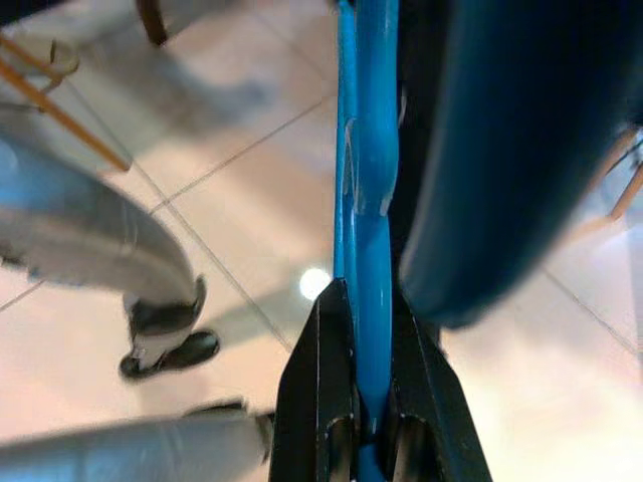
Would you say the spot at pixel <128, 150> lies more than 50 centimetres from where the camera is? yes
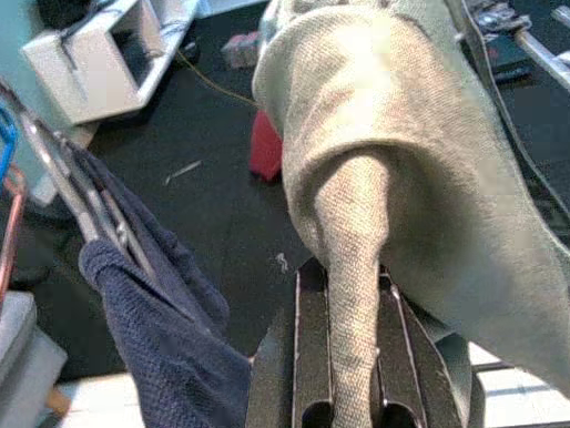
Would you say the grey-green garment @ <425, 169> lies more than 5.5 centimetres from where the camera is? yes
